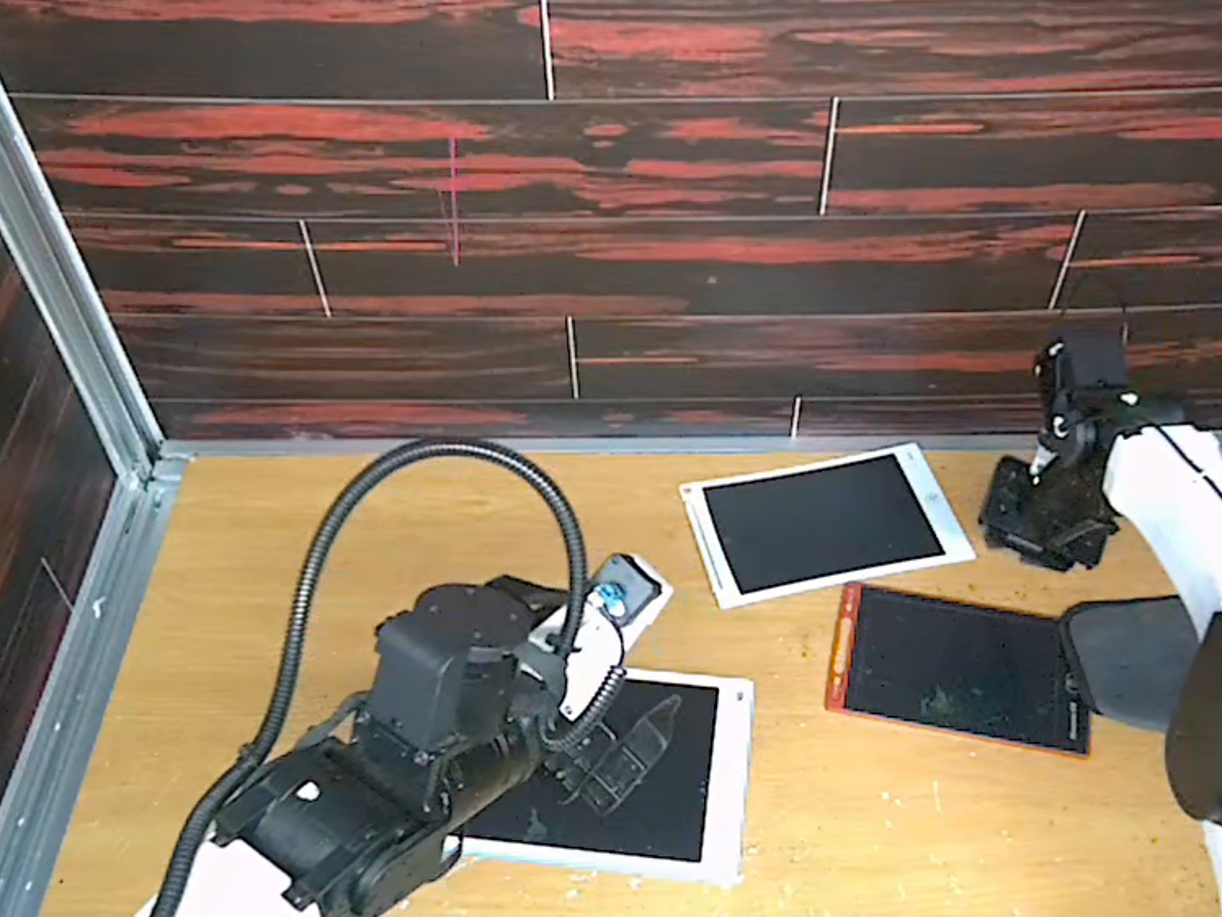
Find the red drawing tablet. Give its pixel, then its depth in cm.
(909, 661), 107.3 cm
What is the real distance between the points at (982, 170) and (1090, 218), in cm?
12.6
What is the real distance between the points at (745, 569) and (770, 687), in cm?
12.8
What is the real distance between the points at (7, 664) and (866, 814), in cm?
74.0
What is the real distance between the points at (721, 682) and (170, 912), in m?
0.617
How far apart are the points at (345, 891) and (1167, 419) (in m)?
0.590
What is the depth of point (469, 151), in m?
0.987
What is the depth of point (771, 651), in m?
1.061
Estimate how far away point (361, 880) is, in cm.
52.7
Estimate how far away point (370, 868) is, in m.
0.526
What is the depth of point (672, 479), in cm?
119.6
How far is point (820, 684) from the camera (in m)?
1.046
